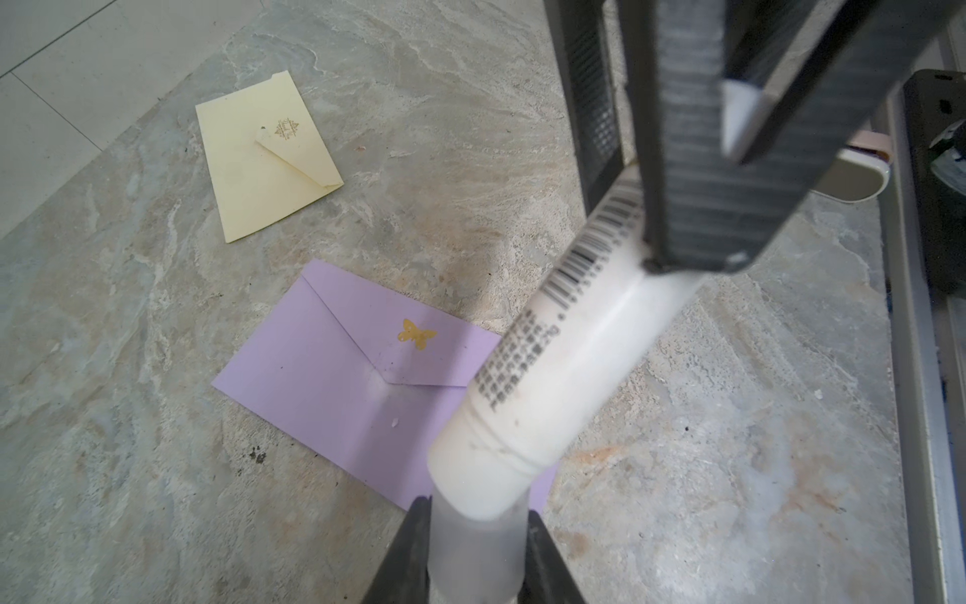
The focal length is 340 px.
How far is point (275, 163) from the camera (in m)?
0.33
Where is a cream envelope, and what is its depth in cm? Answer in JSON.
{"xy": [261, 157], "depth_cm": 33.3}
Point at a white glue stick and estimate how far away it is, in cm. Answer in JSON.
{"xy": [555, 366], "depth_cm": 6.4}
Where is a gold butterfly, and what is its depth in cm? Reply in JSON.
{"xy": [416, 333], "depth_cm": 22.8}
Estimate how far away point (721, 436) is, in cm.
18.3
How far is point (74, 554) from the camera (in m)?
0.20
